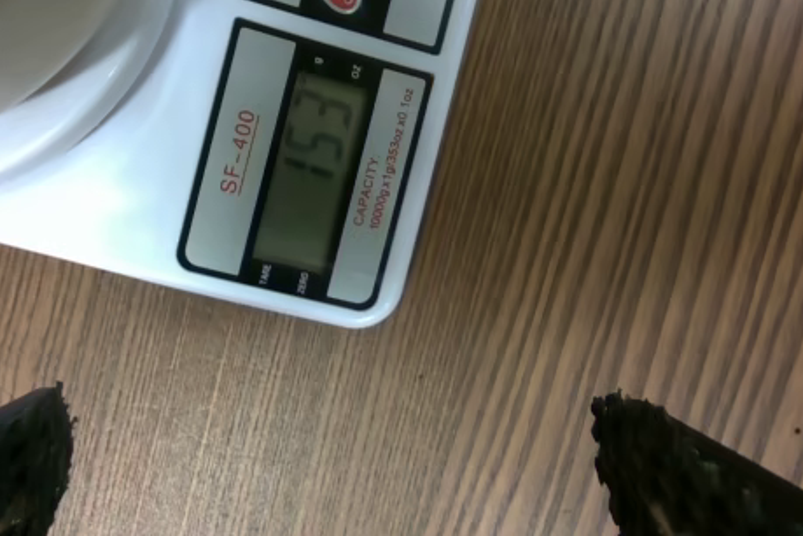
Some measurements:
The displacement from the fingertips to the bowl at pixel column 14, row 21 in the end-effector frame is 47 mm to the left, 62 mm up and 14 mm forward.
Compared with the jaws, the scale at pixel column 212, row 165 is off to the left.
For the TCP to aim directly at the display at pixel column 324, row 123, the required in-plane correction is 6 mm to the left and 29 mm up.
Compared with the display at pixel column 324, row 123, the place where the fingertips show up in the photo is lower.
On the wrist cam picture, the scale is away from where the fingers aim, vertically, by 19 mm up.
